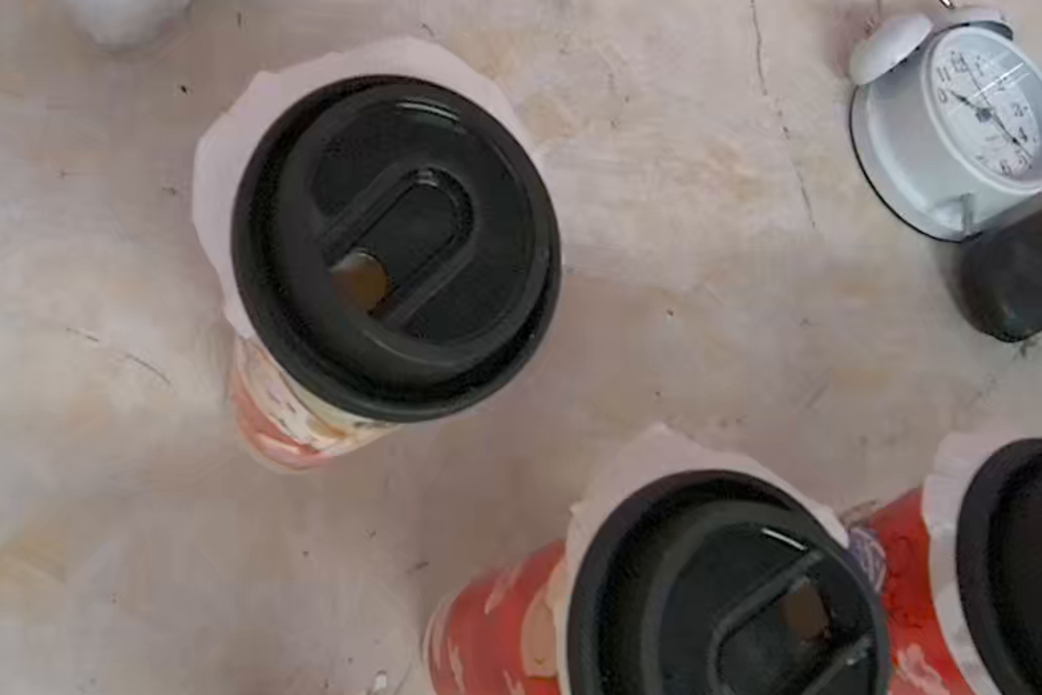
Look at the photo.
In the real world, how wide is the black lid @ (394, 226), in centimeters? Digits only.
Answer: 8.3
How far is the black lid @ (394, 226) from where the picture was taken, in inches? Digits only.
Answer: 8.9
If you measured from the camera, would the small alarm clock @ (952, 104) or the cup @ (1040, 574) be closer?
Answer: cup
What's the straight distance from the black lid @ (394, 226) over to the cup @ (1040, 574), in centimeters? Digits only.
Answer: 20.7
